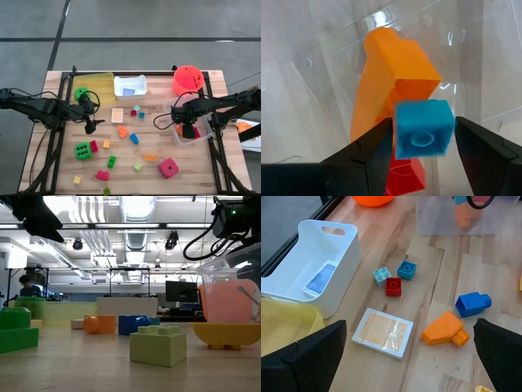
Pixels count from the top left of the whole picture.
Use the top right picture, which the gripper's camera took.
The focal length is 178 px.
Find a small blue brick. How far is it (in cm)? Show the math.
Location: (423, 137)
Endpoints: (396, 129), (454, 128)
Size in the image = sqrt((454 - 396)^2 + (129 - 128)^2) = 58 px
Actual size: about 3.0 cm
Depth = focal length * actual size / size in the image = 178 * 3.0 / 58 = 9.2 cm
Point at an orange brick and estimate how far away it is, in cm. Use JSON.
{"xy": [396, 76], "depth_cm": 9.3}
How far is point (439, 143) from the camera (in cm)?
9.6
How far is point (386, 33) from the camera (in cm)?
13.2
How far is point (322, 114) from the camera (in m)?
0.170
